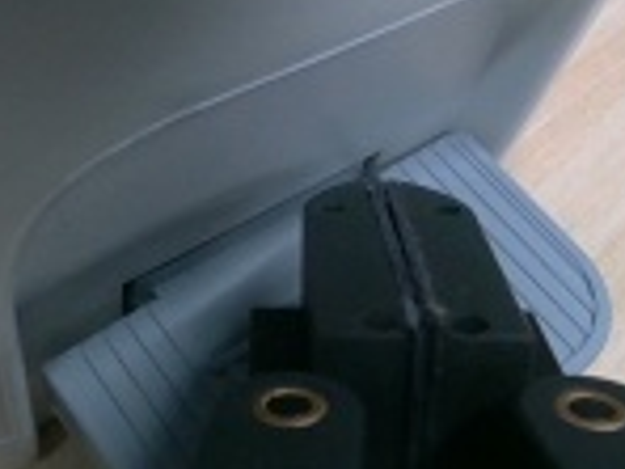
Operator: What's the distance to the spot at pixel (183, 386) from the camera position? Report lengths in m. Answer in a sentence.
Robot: It's 0.090 m away.
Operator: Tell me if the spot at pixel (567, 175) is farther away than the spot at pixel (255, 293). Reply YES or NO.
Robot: YES
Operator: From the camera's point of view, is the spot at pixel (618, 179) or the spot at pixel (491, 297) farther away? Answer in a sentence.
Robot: The spot at pixel (618, 179) is farther.
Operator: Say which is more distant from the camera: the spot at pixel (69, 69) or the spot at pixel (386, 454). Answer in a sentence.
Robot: It would be the spot at pixel (386, 454).
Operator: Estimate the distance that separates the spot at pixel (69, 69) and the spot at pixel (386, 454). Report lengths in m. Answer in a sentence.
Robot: I'd say 0.042 m.
